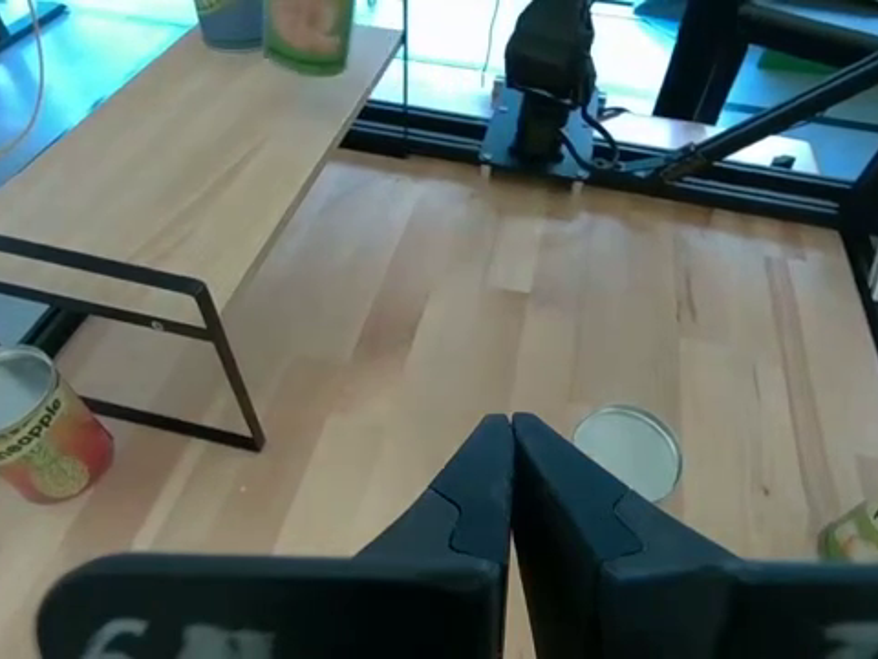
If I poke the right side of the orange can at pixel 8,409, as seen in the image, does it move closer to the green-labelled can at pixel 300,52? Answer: No
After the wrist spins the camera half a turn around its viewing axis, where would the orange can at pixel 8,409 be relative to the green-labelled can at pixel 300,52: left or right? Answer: Right
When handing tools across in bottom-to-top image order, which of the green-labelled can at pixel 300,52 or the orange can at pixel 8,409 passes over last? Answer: The green-labelled can
